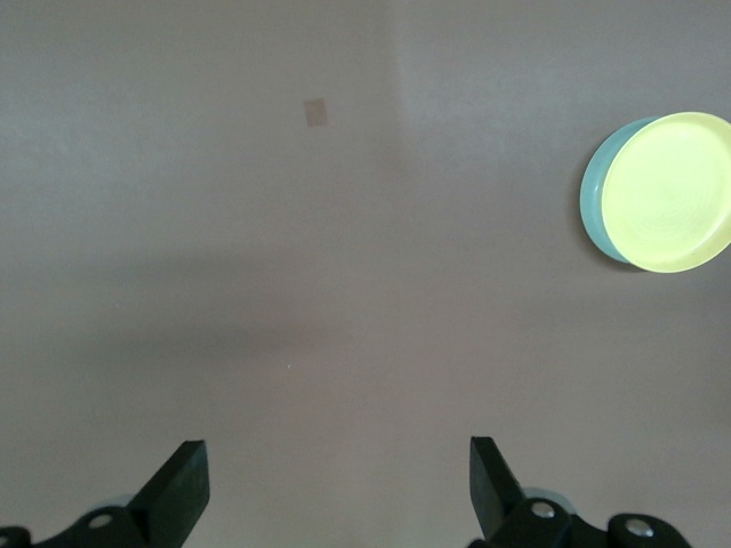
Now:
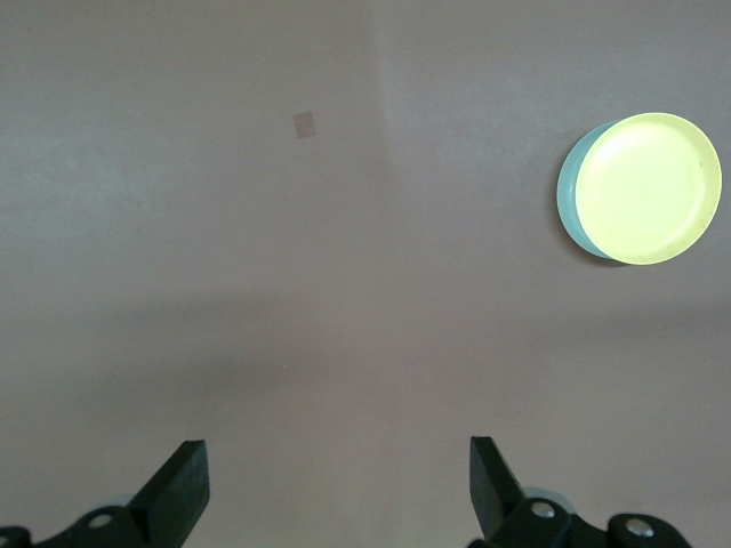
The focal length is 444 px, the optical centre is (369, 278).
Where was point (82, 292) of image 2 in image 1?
[76, 284]
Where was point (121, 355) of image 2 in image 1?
[118, 350]
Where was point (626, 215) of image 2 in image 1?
[652, 219]
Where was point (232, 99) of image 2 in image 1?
[237, 81]
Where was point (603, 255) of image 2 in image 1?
[624, 260]
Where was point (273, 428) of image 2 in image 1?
[275, 426]
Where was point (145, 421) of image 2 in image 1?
[143, 417]
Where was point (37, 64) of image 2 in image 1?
[20, 33]
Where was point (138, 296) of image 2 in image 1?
[136, 289]
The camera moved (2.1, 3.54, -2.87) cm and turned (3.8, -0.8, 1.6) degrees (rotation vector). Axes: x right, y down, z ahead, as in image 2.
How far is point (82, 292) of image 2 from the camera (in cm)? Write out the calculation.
Match in image 1: (76, 284)
Lens distortion: small
With the camera's turn undone = (76, 284) rotated by (-3.8, 0.8, -1.6) degrees = (84, 321)
Parallax in y = 321 - 292 = 29 px
Pixels from centre = 321 - 278 = 43 px
Depth = (focal length × move down - pixels from centre × move ahead) / parallax = (444 × 3.54 - 43 × (-2.87)) / 29 = (1571.76 - (-123.41)) / 29 = 1695.17 / 29 = 58.5 cm
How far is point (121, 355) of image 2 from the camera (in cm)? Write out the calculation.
Match in image 1: (118, 350)
Lens distortion: small
With the camera's turn undone = (118, 350) rotated by (-3.8, 0.8, -1.6) degrees = (125, 387)
Parallax in y = 387 - 355 = 32 px
Pixels from centre = 387 - 278 = 109 px
Depth = (focal length × move down - pixels from centre × move ahead) / parallax = (444 × 3.54 - 109 × (-2.87)) / 32 = (1571.76 - (-312.83)) / 32 = 1884.59 / 32 = 58.9 cm
